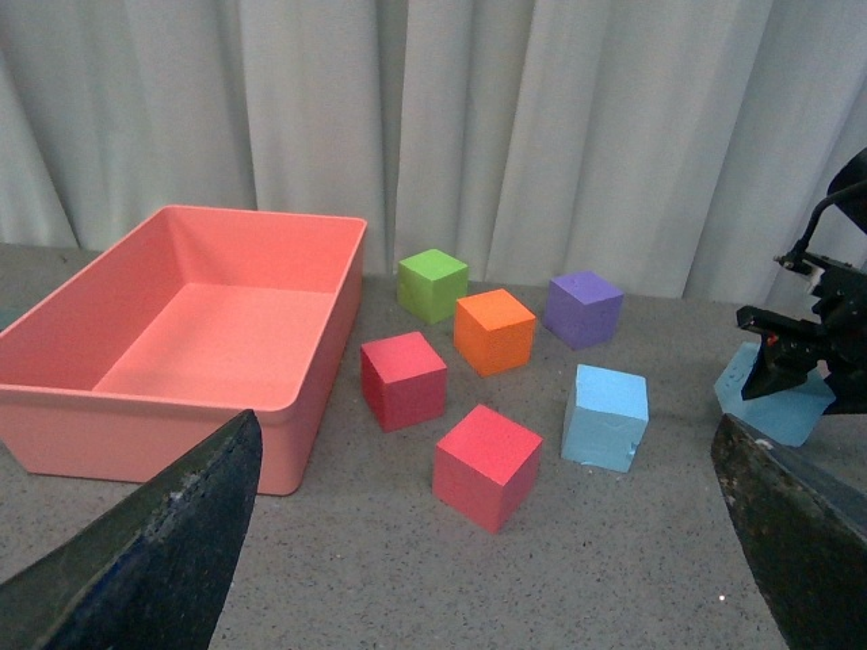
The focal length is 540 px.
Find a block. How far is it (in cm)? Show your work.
Location: (485, 459)
Edges: (456, 508), (513, 423)
Size in pixels = √((513 - 456)² + (508 - 423)²) = 102 px
True size ≈ 7.9 cm
Depth = focal length × true size / size in pixels = 540 × 7.9 / 102 = 41.8 cm
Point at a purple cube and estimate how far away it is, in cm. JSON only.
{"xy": [583, 310], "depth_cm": 58.4}
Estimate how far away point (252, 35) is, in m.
0.583
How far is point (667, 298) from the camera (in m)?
0.728
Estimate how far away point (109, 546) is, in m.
0.065
